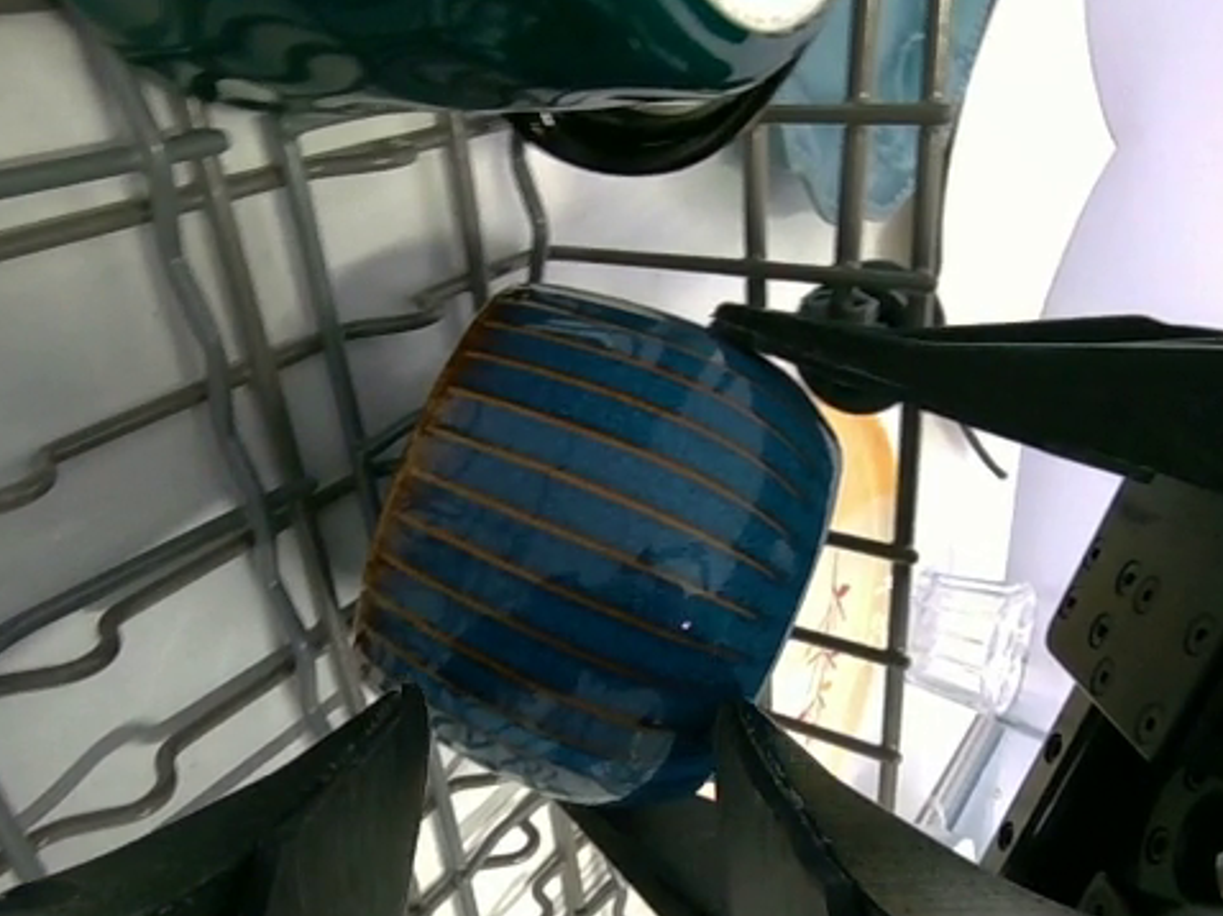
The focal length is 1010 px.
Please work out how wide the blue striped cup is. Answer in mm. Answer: Approx. 65 mm
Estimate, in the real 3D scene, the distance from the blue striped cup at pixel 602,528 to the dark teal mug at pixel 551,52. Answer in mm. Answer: Approx. 62 mm
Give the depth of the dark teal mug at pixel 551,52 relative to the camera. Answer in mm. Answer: Approx. 109 mm
